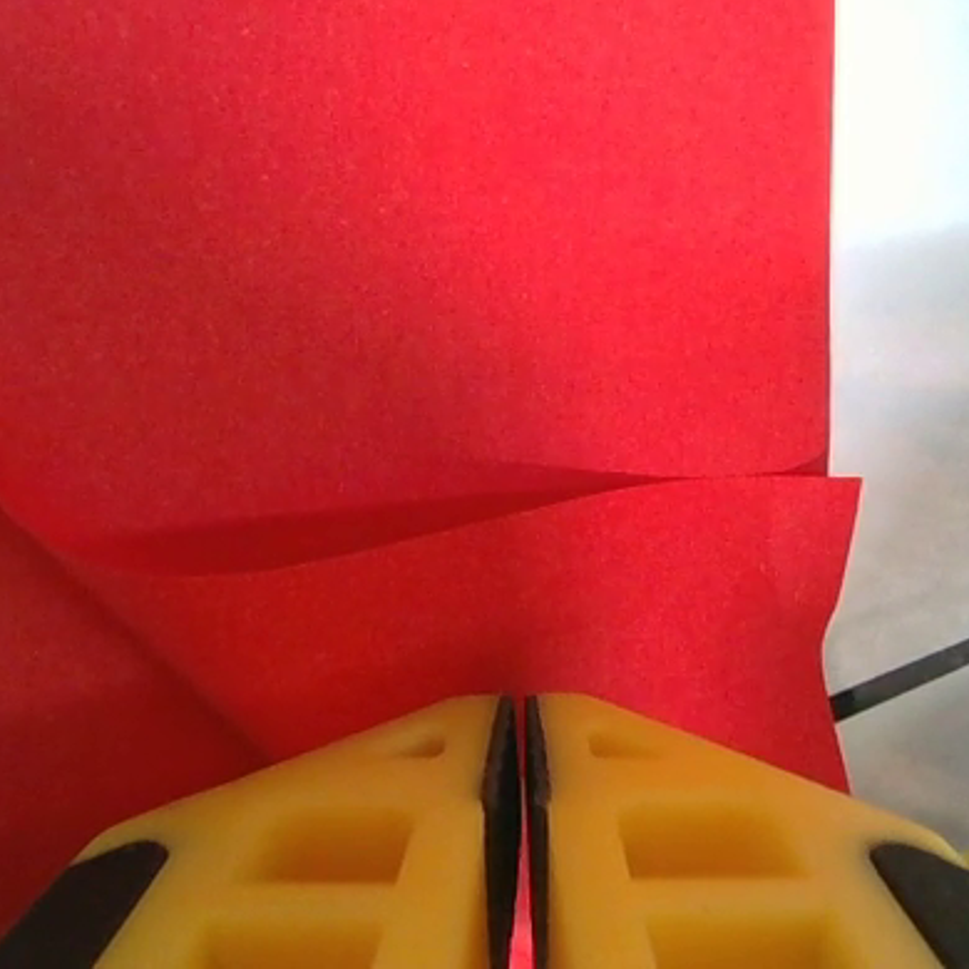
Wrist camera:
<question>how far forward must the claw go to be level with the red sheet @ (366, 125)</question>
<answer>0.6 in.</answer>
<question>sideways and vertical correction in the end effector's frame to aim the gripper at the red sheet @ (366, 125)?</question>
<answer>Left 0.5 in; up 2.1 in.</answer>
